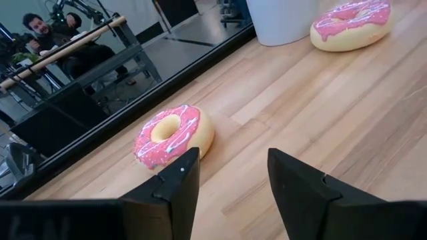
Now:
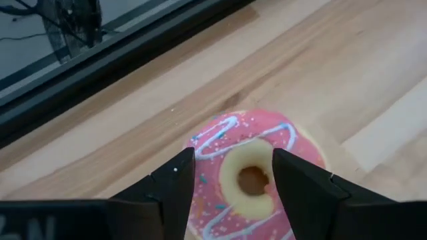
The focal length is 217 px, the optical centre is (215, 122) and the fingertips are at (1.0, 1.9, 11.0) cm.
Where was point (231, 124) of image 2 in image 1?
[161, 113]
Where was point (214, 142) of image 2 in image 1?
[151, 121]
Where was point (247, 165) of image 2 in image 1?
[167, 126]
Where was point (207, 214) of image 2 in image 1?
[141, 146]
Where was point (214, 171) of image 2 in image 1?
[148, 130]
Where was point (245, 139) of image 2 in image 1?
[166, 116]
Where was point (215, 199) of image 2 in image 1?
[146, 140]
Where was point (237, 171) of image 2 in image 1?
[161, 128]
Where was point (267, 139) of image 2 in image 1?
[175, 112]
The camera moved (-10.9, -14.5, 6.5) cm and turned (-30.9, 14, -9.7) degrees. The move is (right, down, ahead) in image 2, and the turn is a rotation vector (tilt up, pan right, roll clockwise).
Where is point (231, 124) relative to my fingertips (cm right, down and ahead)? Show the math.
Same point in image 1: (161, 113)
Lens distortion: small
Without the rotation = (161, 113) rotated by (30.9, -14, 9.7) degrees = (94, -49)
Parallax in y = -49 - 124 = -173 px
Pixels from centre = -49 - 122 = -171 px
Depth = (focal length * move down - pixels from centre * move ahead) / parallax = (217 * (-14.5) - (-171) * 6.5) / (-173) = (-3146.5 - (-1111.5)) / (-173) = -2035 / (-173) = 11.8 cm
Right of the camera = (x - centre x) * depth / focal length = (231 - 215) * 11.8 / 217 = 0.9 cm
Down from the camera = (y - centre y) * depth / focal length = (124 - 122) * 11.8 / 217 = 0.1 cm
Offset = (right, down, depth) - fingertips = (0.9, 0.1, 11.8) - (1.0, 1.9, 11.0) = (-0.1, -1.8, 0.8) cm
Between the fingers? maybe
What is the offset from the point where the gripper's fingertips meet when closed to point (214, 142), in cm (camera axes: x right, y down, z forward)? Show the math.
Same point in image 1: (151, 121)
Lens distortion: small
Without the rotation = (151, 121) rotated by (30.9, -14, 9.7) degrees = (80, -40)
Parallax in y = -40 - 142 = -182 px
Pixels from centre = -40 - 122 = -162 px
Depth = (focal length * move down - pixels from centre * move ahead) / parallax = (217 * (-14.5) - (-162) * 6.5) / (-182) = (-3146.5 - (-1053)) / (-182) = -2093.5 / (-182) = 11.5 cm
Right of the camera = (x - centre x) * depth / focal length = (214 - 215) * 11.5 / 217 = -0.1 cm
Down from the camera = (y - centre y) * depth / focal length = (142 - 122) * 11.5 / 217 = 1.1 cm
Offset = (right, down, depth) - fingertips = (-0.1, 1.1, 11.5) - (1.0, 1.9, 11.0) = (-1.1, -0.8, 0.5) cm
Between the fingers? maybe
